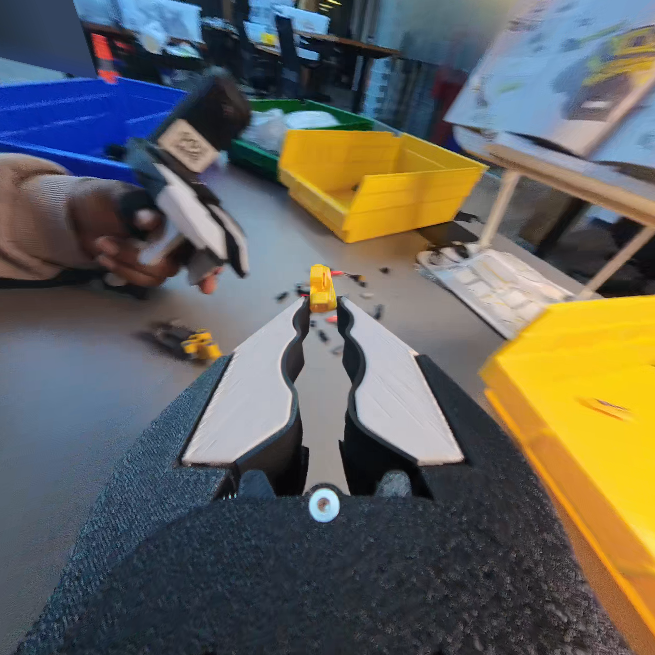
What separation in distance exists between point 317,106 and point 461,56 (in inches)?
188.69

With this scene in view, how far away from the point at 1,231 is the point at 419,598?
36.7 centimetres

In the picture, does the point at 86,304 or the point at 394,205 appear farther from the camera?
the point at 394,205

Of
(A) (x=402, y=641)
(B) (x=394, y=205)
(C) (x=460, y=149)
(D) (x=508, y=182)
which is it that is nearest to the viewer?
(A) (x=402, y=641)

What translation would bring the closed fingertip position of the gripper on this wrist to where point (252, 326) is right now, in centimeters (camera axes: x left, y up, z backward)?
(7.6, -1.3, -12.8)

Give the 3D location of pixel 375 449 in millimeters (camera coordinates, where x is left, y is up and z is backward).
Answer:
(-12, -30, -68)

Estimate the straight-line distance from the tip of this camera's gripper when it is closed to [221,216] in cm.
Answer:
14.1

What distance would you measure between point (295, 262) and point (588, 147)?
314mm

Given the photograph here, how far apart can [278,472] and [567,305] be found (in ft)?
0.77

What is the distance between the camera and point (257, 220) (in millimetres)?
437

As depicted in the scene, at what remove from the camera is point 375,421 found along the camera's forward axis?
2.84 inches

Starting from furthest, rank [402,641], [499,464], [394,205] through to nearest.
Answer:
1. [394,205]
2. [499,464]
3. [402,641]

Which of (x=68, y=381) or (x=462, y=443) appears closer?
(x=462, y=443)

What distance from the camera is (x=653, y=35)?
220 mm

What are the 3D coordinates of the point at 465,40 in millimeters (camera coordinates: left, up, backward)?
(-1844, 3822, -3663)

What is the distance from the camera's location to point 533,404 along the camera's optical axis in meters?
0.20

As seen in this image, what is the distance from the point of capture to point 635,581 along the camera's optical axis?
14.9 cm

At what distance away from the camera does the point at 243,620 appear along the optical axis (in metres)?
0.04

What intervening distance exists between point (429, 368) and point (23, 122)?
661 millimetres

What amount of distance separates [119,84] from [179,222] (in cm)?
63.7

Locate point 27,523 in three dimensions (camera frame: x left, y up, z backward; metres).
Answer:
(0.168, -0.109, -0.153)

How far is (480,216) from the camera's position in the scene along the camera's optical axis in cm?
249.3

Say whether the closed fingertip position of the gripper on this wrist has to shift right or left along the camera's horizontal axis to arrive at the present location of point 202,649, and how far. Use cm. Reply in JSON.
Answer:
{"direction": "left", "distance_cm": 1.7}

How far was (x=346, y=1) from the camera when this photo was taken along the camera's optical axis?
491.6 cm

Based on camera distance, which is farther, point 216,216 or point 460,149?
point 460,149

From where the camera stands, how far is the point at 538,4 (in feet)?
0.94

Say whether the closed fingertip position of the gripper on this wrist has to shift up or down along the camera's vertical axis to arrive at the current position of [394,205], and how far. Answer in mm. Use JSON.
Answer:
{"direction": "up", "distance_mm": 171}
